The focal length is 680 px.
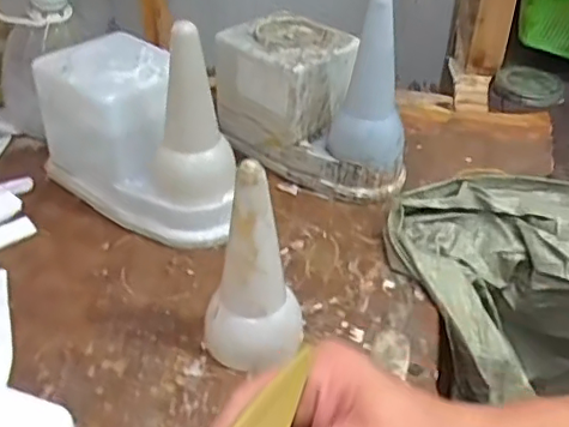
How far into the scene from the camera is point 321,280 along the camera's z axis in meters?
0.55

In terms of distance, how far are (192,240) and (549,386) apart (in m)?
0.39

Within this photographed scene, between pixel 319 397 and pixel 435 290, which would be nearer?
pixel 319 397

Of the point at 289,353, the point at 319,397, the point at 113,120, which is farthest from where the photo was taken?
the point at 113,120

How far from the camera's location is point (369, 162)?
611 millimetres

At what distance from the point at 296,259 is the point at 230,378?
0.13m

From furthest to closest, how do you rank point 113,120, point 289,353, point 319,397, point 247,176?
point 113,120, point 289,353, point 247,176, point 319,397

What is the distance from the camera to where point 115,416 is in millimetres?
447

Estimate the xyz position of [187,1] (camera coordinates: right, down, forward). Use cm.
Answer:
(-22.7, -49.7, 160.8)

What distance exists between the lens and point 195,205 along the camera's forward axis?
0.56 m

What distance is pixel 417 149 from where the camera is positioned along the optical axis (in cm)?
70.0

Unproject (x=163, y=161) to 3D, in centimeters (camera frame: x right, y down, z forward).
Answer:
(-9.7, -4.2, 55.8)

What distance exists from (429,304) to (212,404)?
18.1cm

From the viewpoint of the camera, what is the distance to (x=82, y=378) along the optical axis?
47.4 centimetres

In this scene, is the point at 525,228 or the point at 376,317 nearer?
the point at 376,317

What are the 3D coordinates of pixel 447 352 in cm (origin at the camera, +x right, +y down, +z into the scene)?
(12.5, 10.6, 52.3)

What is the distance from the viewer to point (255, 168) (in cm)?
41.0

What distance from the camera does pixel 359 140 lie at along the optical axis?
0.62 meters

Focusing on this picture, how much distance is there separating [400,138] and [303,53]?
11.7cm

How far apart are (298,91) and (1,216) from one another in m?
0.28

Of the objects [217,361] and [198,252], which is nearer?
[217,361]

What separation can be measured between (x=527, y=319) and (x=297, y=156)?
25.7 centimetres

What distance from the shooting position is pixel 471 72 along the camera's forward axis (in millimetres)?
836
